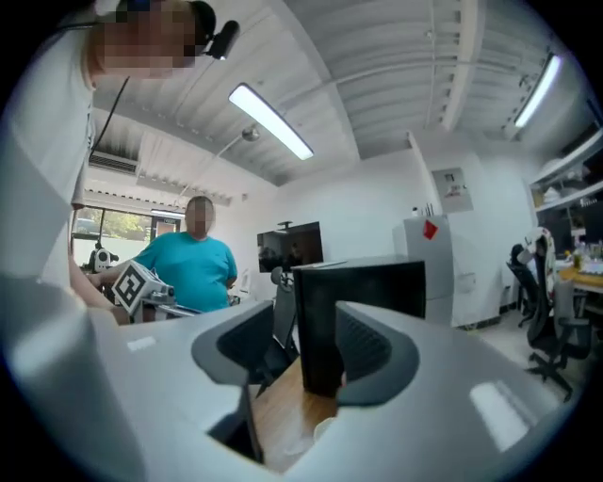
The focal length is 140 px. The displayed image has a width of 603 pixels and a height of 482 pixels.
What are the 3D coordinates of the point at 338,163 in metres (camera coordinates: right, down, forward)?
(0.587, -1.220, 2.193)

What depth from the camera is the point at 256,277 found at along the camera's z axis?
9.309 ft

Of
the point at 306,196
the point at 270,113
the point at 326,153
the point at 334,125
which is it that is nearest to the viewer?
the point at 270,113

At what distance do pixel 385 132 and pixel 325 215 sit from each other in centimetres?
157.7

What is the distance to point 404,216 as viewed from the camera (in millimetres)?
1642

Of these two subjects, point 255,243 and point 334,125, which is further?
point 255,243

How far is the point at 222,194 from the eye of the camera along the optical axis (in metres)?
3.19

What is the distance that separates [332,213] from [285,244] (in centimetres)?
86.8

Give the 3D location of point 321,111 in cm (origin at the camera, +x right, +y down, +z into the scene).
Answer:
(21.4, -147.7, 135.5)

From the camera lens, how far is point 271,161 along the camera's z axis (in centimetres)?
225.0

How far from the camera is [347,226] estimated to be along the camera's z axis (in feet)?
6.65

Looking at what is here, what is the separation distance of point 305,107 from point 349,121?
0.53 meters

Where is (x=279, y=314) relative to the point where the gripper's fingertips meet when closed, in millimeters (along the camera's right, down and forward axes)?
(-199, 618, 995)

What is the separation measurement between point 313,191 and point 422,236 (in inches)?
69.18

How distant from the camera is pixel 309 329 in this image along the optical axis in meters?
0.39

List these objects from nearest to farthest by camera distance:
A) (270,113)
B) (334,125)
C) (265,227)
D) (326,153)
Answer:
(270,113) < (334,125) < (326,153) < (265,227)

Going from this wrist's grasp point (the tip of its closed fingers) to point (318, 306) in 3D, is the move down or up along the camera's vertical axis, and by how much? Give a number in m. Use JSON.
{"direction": "down", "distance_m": 0.150}

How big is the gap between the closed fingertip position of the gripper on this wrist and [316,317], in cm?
33.5

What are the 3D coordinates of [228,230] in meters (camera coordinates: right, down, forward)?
(-1.992, -0.152, 3.496)

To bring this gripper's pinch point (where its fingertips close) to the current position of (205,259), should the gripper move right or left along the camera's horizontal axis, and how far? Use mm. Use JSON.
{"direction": "left", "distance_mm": 548}

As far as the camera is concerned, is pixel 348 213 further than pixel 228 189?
No

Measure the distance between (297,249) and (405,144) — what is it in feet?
7.68

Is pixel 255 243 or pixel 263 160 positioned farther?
pixel 255 243

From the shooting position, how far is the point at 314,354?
0.37 m

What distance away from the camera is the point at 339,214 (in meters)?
2.10

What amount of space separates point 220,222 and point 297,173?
8.945ft

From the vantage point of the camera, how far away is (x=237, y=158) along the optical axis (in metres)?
1.99
